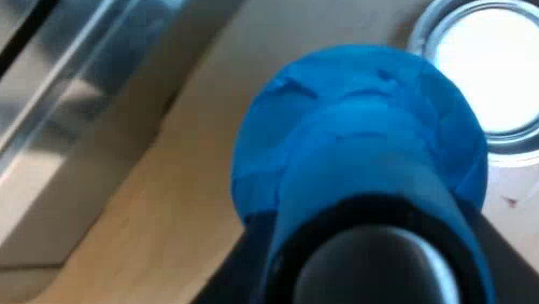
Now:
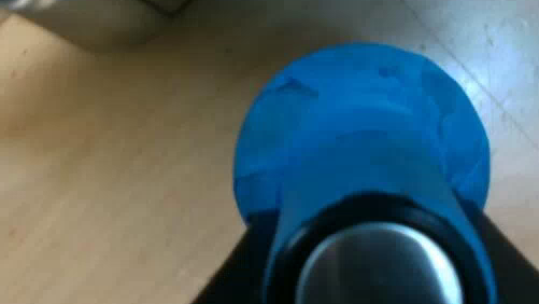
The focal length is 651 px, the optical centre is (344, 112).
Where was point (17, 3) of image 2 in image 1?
out of view
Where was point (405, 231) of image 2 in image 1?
moved
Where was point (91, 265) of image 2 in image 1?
out of view
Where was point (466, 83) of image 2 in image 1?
hidden
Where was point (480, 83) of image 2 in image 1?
hidden
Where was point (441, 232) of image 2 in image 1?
on the gripper
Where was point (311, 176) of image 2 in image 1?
on the gripper
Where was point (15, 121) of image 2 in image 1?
out of view
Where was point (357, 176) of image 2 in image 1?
on the gripper
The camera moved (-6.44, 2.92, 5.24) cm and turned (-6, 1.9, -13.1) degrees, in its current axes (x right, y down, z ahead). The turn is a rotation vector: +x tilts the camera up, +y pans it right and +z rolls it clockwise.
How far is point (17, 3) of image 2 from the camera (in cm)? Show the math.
In image 1: out of view, so can't triangulate
Estimated depth ≈ 13.4 cm
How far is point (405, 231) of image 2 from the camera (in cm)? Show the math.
In image 1: it moved, so can't triangulate
Estimated depth ≈ 7.5 cm
